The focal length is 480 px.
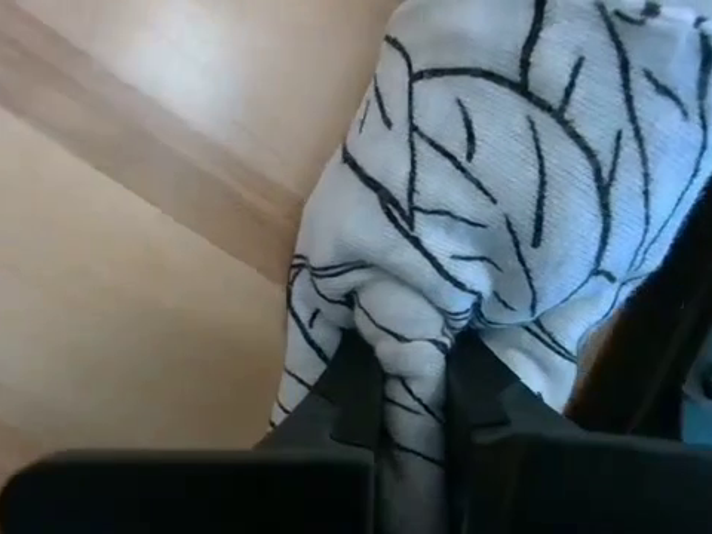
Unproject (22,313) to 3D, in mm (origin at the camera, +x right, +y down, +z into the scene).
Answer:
(-65, 9, 89)

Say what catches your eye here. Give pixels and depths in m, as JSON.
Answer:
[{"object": "patterned garment", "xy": [506, 193], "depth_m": 0.079}]

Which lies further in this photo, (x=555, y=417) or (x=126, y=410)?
(x=126, y=410)

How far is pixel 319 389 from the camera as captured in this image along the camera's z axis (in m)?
0.07

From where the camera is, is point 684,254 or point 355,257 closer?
point 355,257

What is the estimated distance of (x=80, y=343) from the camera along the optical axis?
93mm

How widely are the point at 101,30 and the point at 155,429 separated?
0.264ft

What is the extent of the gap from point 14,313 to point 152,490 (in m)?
0.08

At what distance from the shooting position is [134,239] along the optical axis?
0.09 metres

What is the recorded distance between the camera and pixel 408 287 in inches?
3.29

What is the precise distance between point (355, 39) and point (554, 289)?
67mm

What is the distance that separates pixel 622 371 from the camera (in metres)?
0.12

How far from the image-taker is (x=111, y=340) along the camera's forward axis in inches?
3.73

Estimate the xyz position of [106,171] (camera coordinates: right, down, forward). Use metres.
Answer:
(-0.049, -0.019, 0.092)

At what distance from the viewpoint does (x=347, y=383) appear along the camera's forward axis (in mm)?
76

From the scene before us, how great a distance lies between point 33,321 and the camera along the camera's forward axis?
90mm

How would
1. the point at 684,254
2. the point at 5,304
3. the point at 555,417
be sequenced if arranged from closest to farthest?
the point at 555,417 → the point at 5,304 → the point at 684,254

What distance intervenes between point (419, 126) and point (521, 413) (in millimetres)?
48
